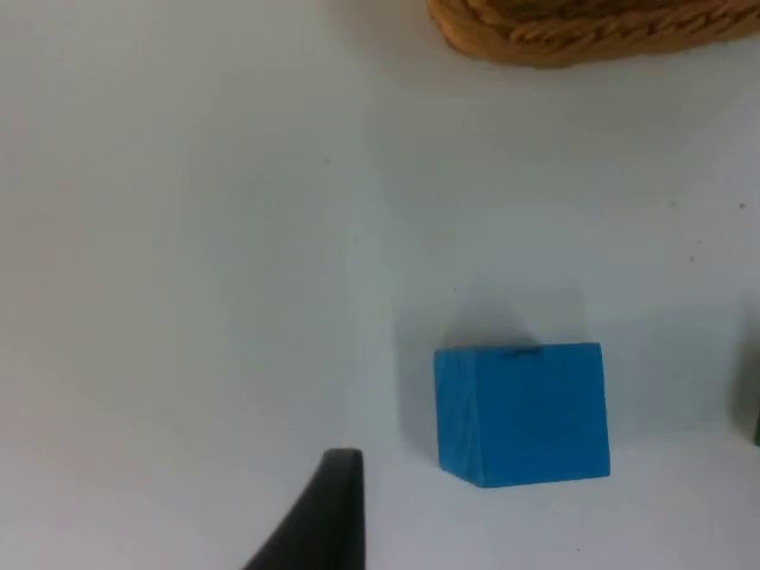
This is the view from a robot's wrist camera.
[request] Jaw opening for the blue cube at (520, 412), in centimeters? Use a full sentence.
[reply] The width of the blue cube at (520, 412) is 4.7 cm.
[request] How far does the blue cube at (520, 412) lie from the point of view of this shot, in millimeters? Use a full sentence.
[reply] Seen from the camera, the blue cube at (520, 412) lies at a depth of 257 mm.
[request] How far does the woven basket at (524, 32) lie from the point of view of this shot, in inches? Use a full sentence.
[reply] Looking through the camera, the woven basket at (524, 32) is about 10.0 in away.
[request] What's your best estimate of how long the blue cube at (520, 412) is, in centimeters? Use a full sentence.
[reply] End to end, the blue cube at (520, 412) spans about 6.6 cm.
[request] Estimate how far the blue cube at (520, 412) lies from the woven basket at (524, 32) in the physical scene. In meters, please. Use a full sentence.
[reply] Measured in 3D, the distance from the woven basket at (524, 32) to the blue cube at (520, 412) is 0.132 m.
